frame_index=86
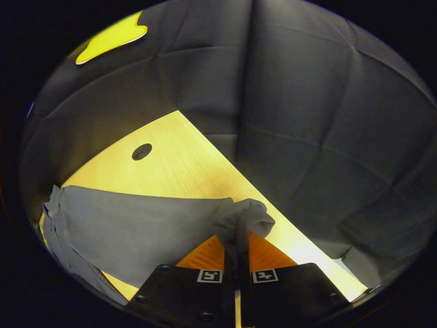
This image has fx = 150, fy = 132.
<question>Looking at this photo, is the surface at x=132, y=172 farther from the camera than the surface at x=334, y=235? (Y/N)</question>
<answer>N</answer>
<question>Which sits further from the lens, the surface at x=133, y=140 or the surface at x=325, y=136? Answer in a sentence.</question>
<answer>My answer is the surface at x=133, y=140.</answer>
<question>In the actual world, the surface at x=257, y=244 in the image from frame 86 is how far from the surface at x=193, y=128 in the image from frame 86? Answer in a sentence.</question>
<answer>I'd say 323 millimetres.</answer>
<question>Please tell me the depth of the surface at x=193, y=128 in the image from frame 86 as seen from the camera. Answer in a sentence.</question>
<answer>It's 354 millimetres away.</answer>
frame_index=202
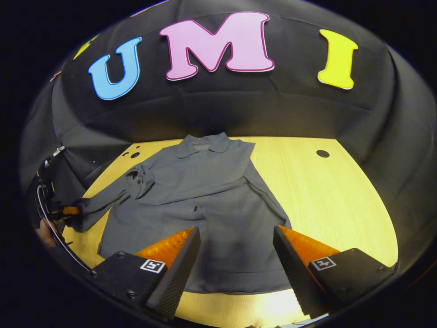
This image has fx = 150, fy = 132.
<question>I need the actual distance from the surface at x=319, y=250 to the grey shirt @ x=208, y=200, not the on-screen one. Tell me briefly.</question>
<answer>Best guess: 307 millimetres.</answer>
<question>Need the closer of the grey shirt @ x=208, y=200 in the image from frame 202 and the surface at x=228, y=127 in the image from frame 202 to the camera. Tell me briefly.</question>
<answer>Closer: the grey shirt @ x=208, y=200 in the image from frame 202</answer>
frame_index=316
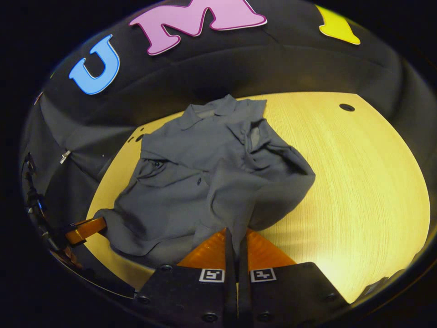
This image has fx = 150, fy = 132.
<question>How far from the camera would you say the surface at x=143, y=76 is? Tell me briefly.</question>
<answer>About 391 millimetres from the camera.</answer>
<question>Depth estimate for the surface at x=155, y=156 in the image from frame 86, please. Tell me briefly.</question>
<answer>305 millimetres, roughly.</answer>
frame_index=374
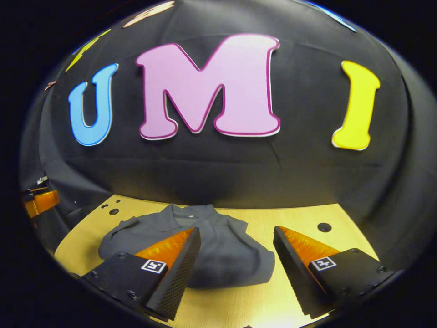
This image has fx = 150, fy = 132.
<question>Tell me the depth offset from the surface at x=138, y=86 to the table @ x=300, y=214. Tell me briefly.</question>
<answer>Just about 158 millimetres.</answer>
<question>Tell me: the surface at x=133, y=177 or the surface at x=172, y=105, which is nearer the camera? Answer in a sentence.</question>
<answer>The surface at x=172, y=105 is nearer the lens.</answer>
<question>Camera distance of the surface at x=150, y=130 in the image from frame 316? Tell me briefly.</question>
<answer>Somewhere near 641 millimetres.</answer>
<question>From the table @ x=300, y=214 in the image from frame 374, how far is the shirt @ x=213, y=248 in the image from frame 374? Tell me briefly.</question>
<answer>Roughly 342 millimetres.</answer>
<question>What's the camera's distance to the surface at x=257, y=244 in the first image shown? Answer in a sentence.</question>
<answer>It's roughly 101 millimetres from the lens.</answer>
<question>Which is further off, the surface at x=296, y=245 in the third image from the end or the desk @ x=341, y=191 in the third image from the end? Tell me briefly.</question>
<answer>The desk @ x=341, y=191 in the third image from the end.</answer>
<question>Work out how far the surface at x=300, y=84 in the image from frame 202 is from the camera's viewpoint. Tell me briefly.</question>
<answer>Looks like 372 millimetres.</answer>
